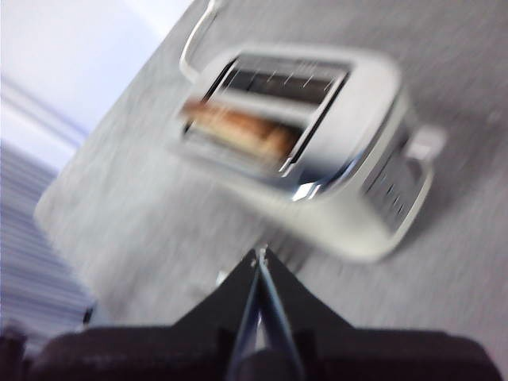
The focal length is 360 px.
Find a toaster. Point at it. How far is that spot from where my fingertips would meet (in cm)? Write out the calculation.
Where the fingertips would meet: at (263, 275), depth ≈ 12.3 cm
Toaster: at (348, 190), depth ≈ 27.5 cm
Forward = object depth − fingertip depth = 27.5 − 12.3 = 15.2 cm
Right of the fingertips ≈ 6.6 cm
Down from the fingertips ≈ -2.9 cm
Distance = √(forward² + right² + down²) = √(15.2² + 6.6² + (-2.9)²) = 16.8 cm
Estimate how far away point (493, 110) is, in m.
0.411
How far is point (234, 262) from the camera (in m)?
0.497
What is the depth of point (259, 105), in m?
0.347
